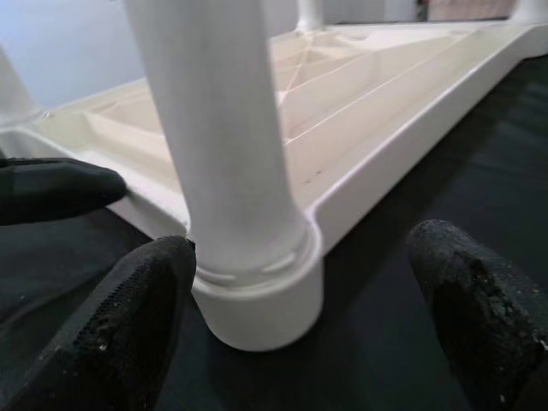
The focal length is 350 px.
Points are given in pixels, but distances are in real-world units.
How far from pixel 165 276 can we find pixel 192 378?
0.238 feet

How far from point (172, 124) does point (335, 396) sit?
102 millimetres

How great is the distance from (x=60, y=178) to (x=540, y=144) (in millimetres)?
289

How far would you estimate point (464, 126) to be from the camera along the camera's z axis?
0.266 meters

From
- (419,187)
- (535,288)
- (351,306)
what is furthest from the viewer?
(419,187)

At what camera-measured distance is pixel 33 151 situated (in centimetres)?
25.7

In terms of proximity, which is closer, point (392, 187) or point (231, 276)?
point (231, 276)

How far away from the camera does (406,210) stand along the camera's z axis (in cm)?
19.2

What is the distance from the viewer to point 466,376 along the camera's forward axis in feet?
0.234

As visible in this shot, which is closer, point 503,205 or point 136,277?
point 136,277

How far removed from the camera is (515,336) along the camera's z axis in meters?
0.059

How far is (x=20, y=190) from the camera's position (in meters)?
0.147

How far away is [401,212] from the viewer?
0.625 feet

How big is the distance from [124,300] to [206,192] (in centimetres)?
4.4

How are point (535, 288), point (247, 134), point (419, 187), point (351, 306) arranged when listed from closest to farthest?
point (535, 288) < point (247, 134) < point (351, 306) < point (419, 187)

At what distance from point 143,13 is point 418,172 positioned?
187 mm

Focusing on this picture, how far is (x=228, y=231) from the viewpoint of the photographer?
4.17 inches

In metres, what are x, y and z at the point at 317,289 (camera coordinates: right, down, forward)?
(0.017, 0.034, 0.134)

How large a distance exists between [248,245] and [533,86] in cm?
34.0

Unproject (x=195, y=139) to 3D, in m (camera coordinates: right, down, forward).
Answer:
(-0.021, -0.017, 0.095)

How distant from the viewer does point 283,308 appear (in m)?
0.122

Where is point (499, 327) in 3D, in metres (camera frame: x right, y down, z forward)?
(0.041, 0.023, 0.062)

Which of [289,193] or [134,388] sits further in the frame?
[289,193]
